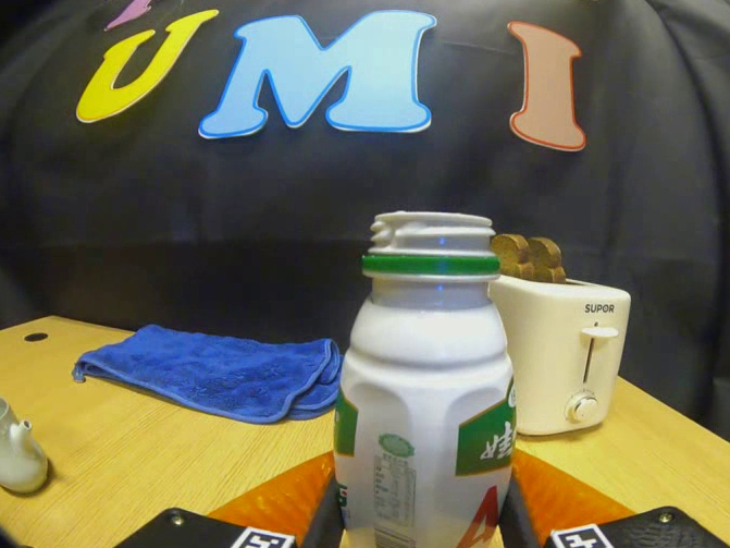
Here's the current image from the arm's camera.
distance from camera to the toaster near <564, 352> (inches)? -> 9.6 in
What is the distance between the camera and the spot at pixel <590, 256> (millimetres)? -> 478 mm
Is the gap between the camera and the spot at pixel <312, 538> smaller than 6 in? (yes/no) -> yes
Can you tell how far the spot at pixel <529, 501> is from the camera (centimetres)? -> 7.8 cm
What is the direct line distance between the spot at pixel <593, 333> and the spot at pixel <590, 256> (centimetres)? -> 31.4 cm
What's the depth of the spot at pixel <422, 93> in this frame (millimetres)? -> 455 mm
